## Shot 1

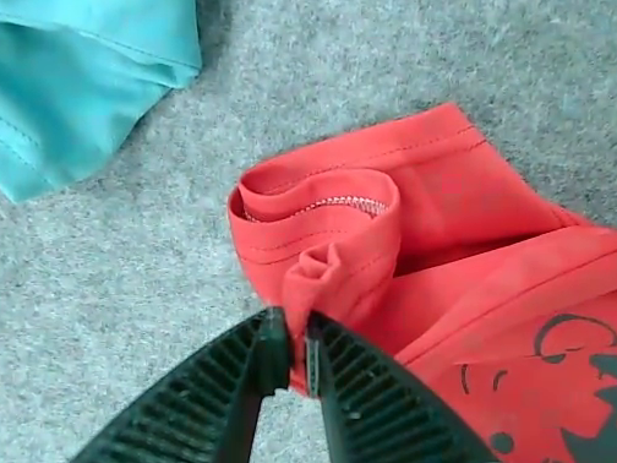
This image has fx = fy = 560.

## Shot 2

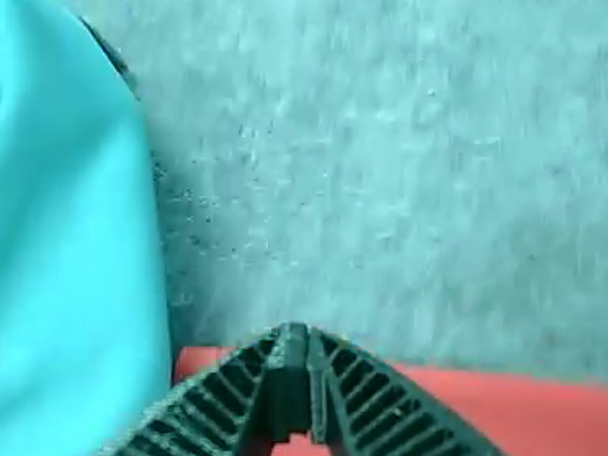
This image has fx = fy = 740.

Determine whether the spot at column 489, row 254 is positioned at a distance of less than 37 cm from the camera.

Yes

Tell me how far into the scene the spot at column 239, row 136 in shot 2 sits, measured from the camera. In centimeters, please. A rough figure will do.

The estimated depth of the spot at column 239, row 136 in shot 2 from the camera is 22 cm.

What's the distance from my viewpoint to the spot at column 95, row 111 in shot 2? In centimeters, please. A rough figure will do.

The spot at column 95, row 111 in shot 2 sits 18 cm from the camera.

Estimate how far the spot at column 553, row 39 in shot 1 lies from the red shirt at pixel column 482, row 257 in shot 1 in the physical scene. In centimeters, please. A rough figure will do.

The segment joining the red shirt at pixel column 482, row 257 in shot 1 and the spot at column 553, row 39 in shot 1 has a length of 8 cm.

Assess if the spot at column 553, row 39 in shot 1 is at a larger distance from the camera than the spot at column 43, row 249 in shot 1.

No

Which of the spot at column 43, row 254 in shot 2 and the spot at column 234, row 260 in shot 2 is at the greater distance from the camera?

Comparing the spot at column 234, row 260 in shot 2 and the spot at column 43, row 254 in shot 2, the more distant object is the spot at column 234, row 260 in shot 2.

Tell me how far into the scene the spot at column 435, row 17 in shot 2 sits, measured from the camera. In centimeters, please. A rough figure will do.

The depth of the spot at column 435, row 17 in shot 2 is 22 cm.

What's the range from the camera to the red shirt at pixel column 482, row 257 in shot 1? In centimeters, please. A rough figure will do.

The distance from the camera to the red shirt at pixel column 482, row 257 in shot 1 comes out to 19 cm.

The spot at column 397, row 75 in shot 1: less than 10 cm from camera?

No

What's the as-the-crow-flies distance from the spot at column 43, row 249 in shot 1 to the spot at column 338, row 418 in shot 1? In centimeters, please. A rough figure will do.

As the crow flies, the spot at column 43, row 249 in shot 1 to the spot at column 338, row 418 in shot 1 is 17 cm.

